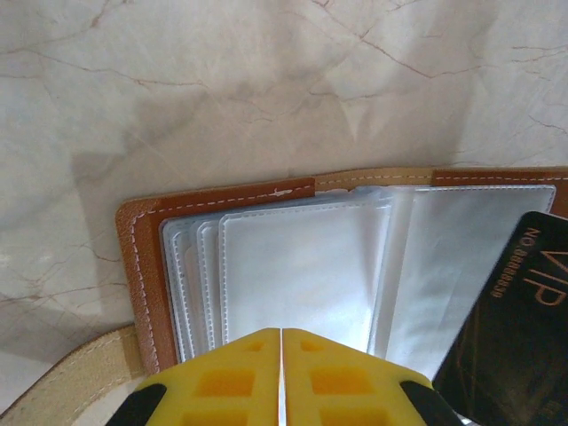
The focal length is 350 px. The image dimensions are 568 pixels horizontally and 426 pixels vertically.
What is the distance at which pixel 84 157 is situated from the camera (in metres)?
0.08

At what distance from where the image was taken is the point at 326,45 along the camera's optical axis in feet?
0.31

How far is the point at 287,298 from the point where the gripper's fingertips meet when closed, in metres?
0.02

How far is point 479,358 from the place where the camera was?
0.11 meters

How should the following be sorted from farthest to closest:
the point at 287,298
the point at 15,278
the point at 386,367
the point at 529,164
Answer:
the point at 529,164 > the point at 287,298 > the point at 15,278 > the point at 386,367

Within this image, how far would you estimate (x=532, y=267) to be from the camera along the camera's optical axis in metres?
0.10

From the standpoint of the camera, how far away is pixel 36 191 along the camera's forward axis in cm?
8.3

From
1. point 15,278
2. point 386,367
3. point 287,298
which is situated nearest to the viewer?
point 386,367

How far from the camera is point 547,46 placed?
128mm

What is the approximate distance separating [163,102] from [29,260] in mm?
53

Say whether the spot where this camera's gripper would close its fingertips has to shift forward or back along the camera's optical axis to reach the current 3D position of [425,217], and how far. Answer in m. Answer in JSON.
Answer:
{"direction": "forward", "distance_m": 0.027}

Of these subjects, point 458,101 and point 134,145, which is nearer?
point 134,145

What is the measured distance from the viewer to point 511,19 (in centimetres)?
11.6

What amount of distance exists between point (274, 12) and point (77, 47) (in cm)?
4.7

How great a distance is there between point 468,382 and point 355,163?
0.08m

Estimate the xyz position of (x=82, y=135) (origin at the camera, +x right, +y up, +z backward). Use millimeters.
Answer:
(-46, 19, -82)

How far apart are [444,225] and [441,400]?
0.08 metres

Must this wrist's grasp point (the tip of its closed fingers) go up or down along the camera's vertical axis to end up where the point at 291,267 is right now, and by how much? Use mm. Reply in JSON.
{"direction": "up", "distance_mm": 19}

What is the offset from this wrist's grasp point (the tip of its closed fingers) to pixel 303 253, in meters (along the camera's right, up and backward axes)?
(0.006, 0.023, -0.012)

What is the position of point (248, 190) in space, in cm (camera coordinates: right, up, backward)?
(-0.9, 0.7, -10.0)

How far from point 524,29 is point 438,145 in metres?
0.05

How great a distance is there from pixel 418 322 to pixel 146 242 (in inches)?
4.26

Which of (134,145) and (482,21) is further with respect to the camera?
(482,21)

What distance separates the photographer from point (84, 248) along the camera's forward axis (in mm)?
93

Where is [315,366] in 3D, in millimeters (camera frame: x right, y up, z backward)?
(7, -30, -69)

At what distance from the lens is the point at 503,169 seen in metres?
0.12

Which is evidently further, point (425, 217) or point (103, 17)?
point (425, 217)
